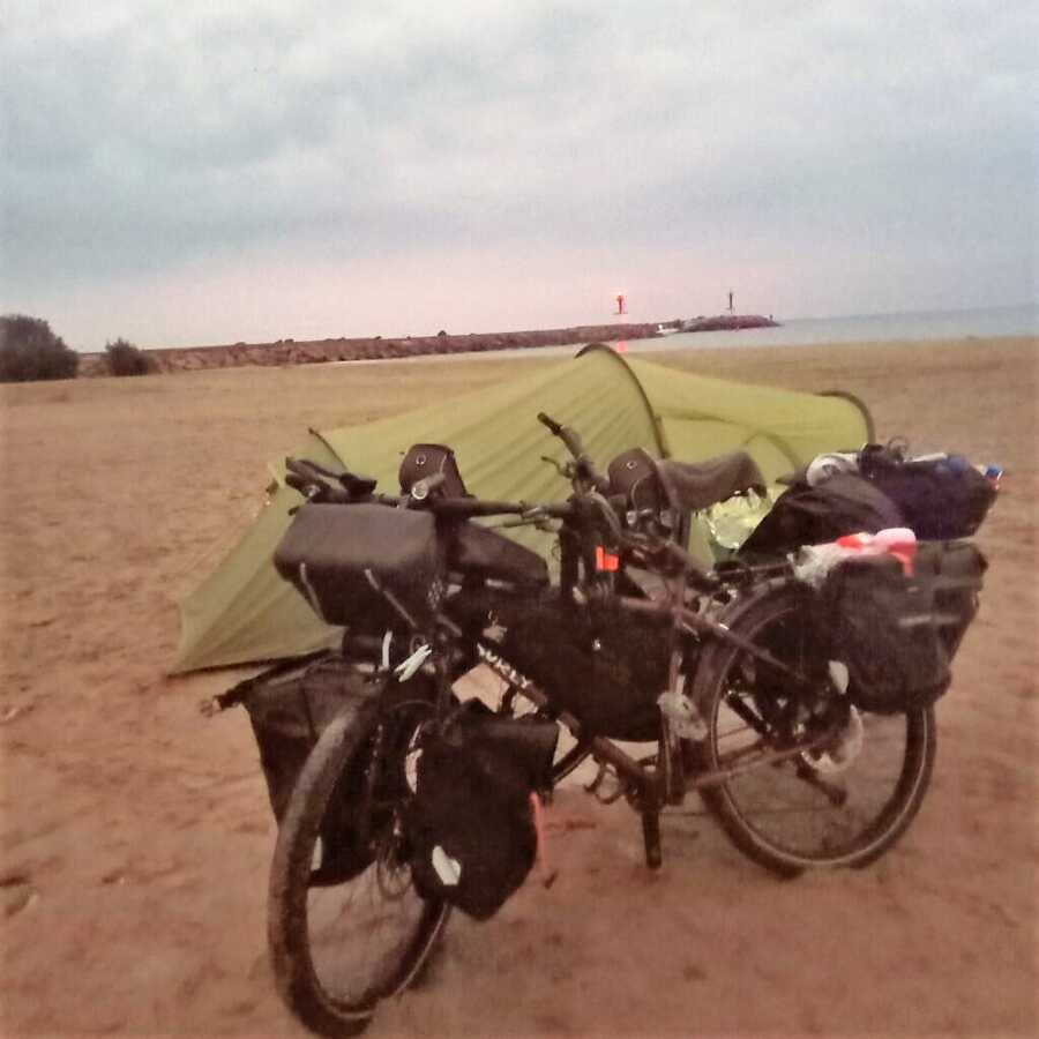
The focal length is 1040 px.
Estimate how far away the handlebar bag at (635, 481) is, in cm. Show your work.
Edges: (638, 447), (638, 512)
True span ≈ 17.8 cm
Apparent span = 512 − 447 = 65 px
Distance from the camera = focal length × true span / apparent span = 1040 × 17.8 / 65 = 284.8 cm
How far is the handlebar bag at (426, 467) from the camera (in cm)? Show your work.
Edges: (398, 479), (463, 479)
True span ≈ 17.9 cm
Apparent span = 463 − 398 = 65 px
Distance from the camera = focal length × true span / apparent span = 1040 × 17.9 / 65 = 286.4 cm
